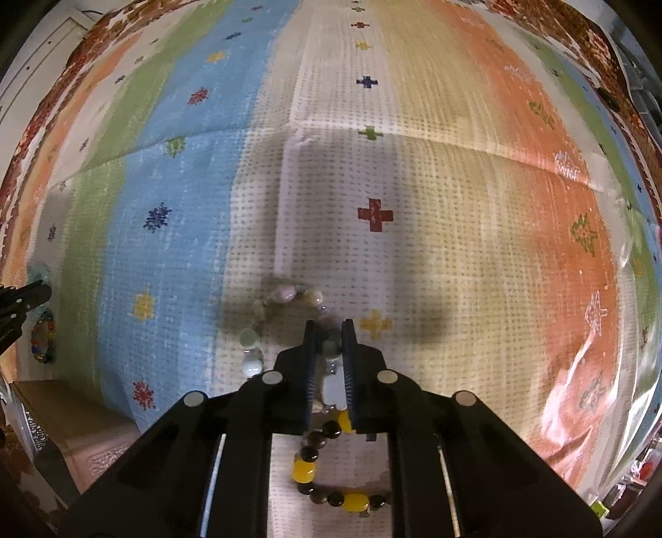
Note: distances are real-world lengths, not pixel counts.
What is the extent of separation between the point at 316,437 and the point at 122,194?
0.224m

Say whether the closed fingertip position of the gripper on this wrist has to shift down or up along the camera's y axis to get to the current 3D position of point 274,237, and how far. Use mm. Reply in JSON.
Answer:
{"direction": "up", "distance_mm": 53}

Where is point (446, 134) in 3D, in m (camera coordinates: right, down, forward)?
(0.083, -0.095, 0.150)

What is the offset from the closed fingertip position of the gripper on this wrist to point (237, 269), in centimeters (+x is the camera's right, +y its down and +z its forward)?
(-5.3, -3.6, 0.5)

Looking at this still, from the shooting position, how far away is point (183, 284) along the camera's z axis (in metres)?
0.134

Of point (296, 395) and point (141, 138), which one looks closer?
point (296, 395)

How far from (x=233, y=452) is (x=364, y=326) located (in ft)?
0.310

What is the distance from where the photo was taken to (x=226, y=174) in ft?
0.480

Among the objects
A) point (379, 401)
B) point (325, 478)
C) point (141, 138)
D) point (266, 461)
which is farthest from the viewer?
point (141, 138)

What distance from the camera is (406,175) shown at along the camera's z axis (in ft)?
0.474

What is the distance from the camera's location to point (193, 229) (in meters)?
0.140

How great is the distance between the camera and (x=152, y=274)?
0.445 feet

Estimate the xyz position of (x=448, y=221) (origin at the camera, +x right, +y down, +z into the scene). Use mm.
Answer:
(70, -28, 138)

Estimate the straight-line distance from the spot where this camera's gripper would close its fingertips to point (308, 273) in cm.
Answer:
3.6

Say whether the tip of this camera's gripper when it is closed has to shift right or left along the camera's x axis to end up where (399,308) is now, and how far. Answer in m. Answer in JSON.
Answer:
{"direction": "right", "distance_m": 0.035}

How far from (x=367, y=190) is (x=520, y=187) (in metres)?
0.121

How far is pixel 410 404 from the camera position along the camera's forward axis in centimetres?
5.9

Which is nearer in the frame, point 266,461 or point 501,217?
point 266,461

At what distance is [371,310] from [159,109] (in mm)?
258

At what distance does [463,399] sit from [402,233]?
0.097 meters

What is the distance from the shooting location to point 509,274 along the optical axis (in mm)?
132

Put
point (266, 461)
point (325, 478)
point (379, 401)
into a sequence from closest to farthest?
point (266, 461)
point (379, 401)
point (325, 478)

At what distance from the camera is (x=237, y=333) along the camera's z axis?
0.419 ft

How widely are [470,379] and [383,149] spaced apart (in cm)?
14.9

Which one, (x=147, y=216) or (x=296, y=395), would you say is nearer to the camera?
(x=296, y=395)

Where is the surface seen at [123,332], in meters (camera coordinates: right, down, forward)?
(-0.144, 0.045, 0.129)

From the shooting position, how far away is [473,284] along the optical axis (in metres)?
0.131
